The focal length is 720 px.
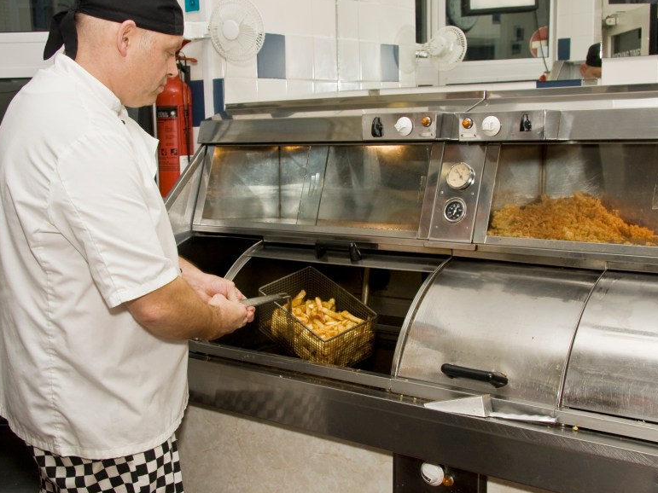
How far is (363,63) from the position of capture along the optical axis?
12.1 ft

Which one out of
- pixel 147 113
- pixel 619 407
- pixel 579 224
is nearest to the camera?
pixel 619 407

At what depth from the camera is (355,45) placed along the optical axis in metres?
3.62

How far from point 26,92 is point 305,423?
109cm

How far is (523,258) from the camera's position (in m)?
1.94

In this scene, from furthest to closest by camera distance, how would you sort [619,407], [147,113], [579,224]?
[147,113] → [579,224] → [619,407]

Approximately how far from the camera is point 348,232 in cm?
220

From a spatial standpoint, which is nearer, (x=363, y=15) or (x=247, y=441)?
(x=247, y=441)

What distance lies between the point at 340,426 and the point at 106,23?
3.73 feet

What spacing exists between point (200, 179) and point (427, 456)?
4.38ft

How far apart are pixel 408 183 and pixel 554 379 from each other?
79 centimetres

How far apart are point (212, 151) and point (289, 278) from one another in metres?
0.62

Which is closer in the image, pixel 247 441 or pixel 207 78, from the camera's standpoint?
pixel 247 441

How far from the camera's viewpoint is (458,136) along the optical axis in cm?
199

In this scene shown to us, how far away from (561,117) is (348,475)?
3.59ft

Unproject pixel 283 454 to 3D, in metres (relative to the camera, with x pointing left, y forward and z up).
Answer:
(0.13, 2.08, -0.59)

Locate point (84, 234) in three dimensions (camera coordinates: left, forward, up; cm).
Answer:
(52, 155, 2)

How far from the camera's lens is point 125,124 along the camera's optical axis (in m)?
1.85

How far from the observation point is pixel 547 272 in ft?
6.27

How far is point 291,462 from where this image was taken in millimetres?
2064

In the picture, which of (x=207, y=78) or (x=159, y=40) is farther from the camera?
(x=207, y=78)

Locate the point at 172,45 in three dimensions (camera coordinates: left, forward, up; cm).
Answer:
(38, 176, 49)

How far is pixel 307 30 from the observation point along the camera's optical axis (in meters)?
3.31
